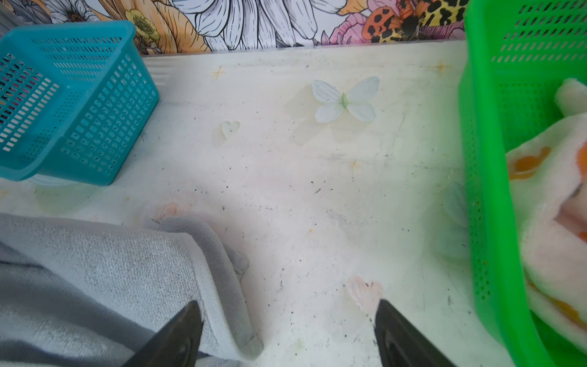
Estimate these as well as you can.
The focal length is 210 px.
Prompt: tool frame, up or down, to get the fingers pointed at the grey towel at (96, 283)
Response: down

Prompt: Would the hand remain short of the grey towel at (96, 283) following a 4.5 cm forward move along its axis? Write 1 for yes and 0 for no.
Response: 1

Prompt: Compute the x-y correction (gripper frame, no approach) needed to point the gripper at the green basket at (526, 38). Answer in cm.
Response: right by 29 cm, then up by 13 cm

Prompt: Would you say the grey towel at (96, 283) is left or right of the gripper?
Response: left

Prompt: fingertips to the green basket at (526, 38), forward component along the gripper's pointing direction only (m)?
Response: 0.23 m

